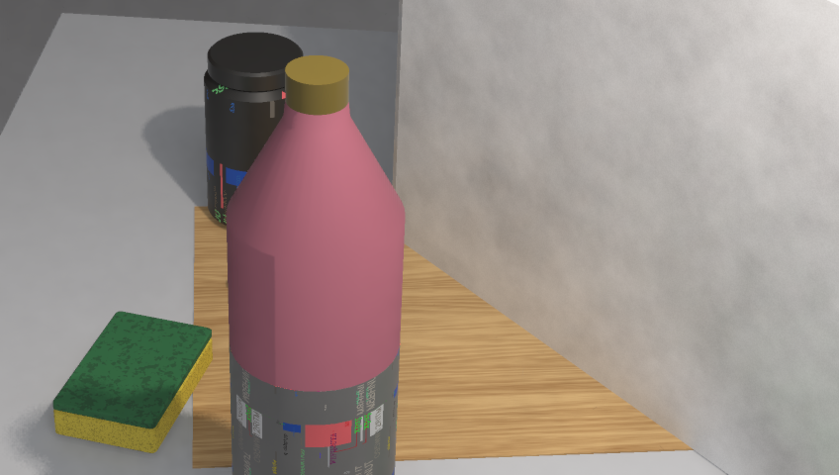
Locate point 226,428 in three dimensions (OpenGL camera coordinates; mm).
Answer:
(-119, -118, -1083)

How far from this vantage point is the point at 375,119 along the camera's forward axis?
1422mm

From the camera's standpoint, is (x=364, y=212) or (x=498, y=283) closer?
(x=364, y=212)

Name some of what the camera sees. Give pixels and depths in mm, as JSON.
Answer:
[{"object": "bottle", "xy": [315, 291], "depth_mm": 837}]

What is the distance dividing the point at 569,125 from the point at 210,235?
0.315 metres

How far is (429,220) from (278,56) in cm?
15.5

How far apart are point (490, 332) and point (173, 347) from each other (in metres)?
0.215

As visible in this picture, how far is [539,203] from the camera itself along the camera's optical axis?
1126 mm

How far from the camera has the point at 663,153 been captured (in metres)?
1.019

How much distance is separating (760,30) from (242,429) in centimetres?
34.3

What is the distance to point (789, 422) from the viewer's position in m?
1.009

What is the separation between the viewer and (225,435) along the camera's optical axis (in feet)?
3.536

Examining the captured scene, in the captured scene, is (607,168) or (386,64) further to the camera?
(386,64)

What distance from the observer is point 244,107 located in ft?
3.962

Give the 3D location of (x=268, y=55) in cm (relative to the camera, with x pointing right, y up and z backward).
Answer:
(-10.5, 12.6, -122.1)

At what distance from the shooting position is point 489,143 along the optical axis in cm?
114.8

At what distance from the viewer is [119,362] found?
109.3cm

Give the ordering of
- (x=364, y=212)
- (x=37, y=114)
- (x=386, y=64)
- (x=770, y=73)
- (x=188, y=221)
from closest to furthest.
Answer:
1. (x=364, y=212)
2. (x=770, y=73)
3. (x=188, y=221)
4. (x=37, y=114)
5. (x=386, y=64)
